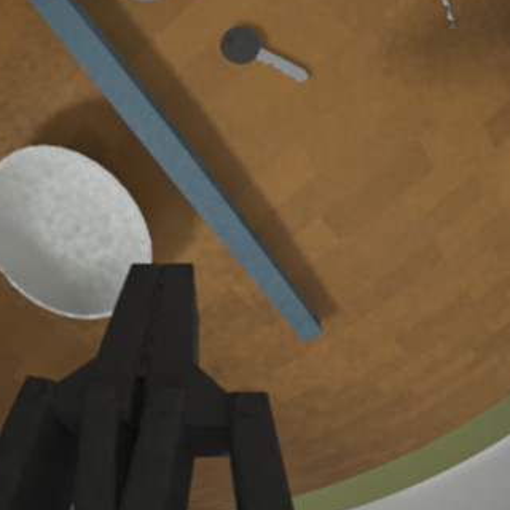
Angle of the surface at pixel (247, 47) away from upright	90°
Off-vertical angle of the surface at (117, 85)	90°
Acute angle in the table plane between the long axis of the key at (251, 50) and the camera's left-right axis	19°
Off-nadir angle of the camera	33°
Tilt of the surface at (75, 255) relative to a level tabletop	1°
